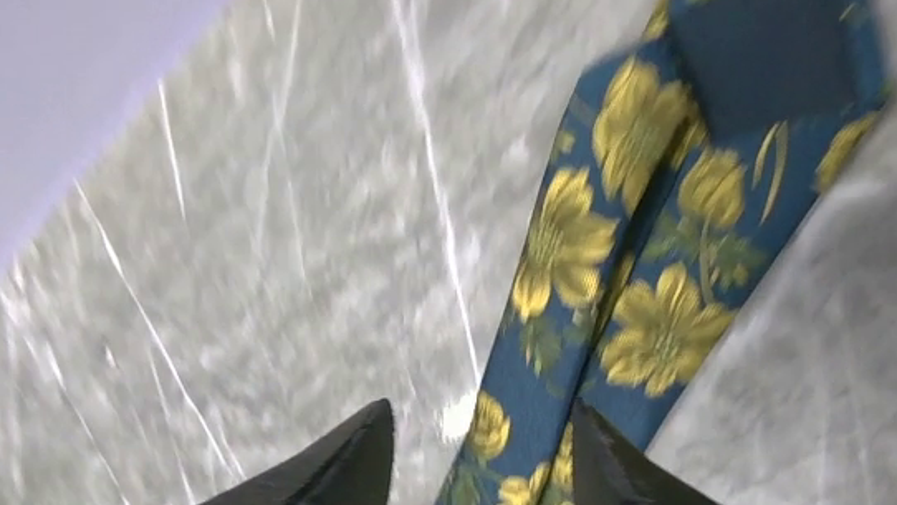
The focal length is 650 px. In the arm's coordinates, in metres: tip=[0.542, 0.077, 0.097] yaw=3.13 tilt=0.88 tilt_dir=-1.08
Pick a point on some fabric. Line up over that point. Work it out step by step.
Fabric: at (700, 139)
Spot straight below the gripper: (601, 370)
Gap right in the picture ≈ 0.030 m
Gap up in the picture ≈ 0.070 m
Picture right, in the arm's axes = (cos(yaw), sin(yaw)) = (cos(3.13), sin(3.13)) = (-1.000, 0.012)
Picture up, in the arm's axes = (-sin(yaw), cos(yaw)) = (-0.012, -1.000)
Move = gap right × picture right + gap up × picture up = 0.030 × (-1.000, 0.012) + 0.070 × (-0.012, -1.000) = (-0.031, -0.070) m
New position = tip + move = (0.542, 0.077) + (-0.031, -0.070) = (0.511, 0.007) m
Distance to move = √((-0.031)² + (-0.070)²) = 0.077 m
Lined up already (within 0.02 m)? 0.077 ≥ 0.02, so no
